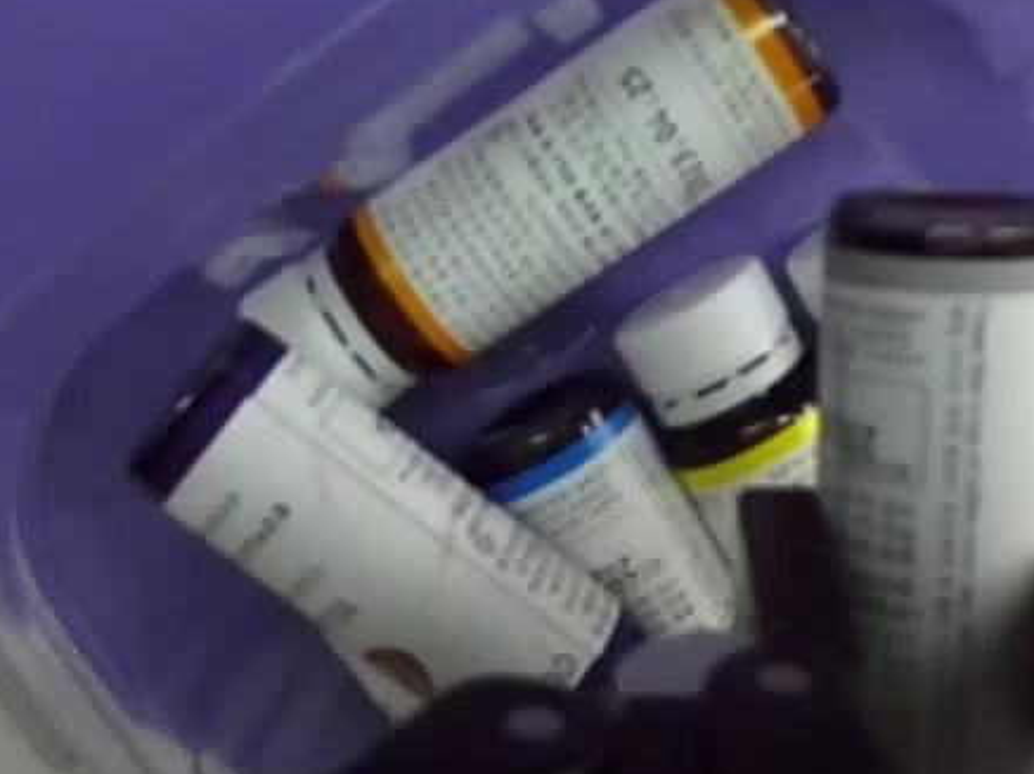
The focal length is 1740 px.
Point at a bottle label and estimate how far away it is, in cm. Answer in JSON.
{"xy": [322, 505], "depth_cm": 19.8}
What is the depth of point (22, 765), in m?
0.252
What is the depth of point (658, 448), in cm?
22.3
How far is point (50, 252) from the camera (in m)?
0.234
